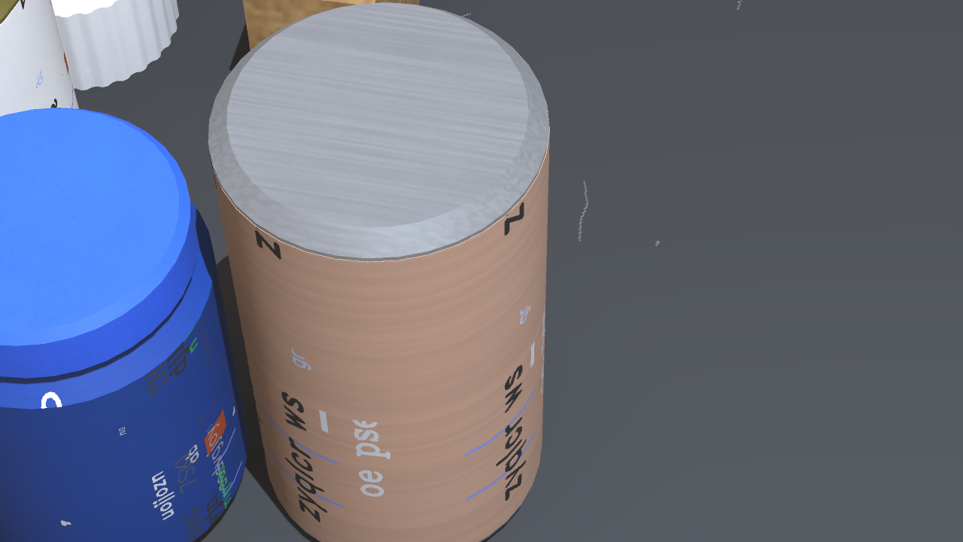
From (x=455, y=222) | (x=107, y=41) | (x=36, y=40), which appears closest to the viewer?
(x=455, y=222)

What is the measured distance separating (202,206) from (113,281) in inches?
5.34

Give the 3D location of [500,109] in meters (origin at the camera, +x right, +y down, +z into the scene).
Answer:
(0.004, -0.031, 0.380)

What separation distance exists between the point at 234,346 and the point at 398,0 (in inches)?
4.24

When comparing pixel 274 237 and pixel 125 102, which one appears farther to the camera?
pixel 125 102

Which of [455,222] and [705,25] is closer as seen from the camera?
[455,222]

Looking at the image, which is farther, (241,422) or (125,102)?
(125,102)

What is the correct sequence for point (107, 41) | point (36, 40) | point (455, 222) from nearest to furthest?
point (455, 222) < point (36, 40) < point (107, 41)

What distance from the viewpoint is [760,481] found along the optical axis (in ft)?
1.545

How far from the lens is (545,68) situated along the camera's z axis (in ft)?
1.815

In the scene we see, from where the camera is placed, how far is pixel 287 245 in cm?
36.7

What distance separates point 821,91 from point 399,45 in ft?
0.627

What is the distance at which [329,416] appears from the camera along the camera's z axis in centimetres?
40.9

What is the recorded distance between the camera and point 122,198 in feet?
1.322

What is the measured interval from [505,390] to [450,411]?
0.014m

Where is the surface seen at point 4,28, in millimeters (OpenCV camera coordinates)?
(-101, -52, 421)

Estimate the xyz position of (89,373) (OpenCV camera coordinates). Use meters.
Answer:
(-0.079, 0.020, 0.396)

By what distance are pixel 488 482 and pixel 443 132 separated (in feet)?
0.317

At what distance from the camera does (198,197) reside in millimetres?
526

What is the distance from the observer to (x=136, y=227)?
1.306ft

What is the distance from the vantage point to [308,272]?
37.1 cm

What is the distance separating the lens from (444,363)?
394 millimetres

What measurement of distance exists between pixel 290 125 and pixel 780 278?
17.4cm
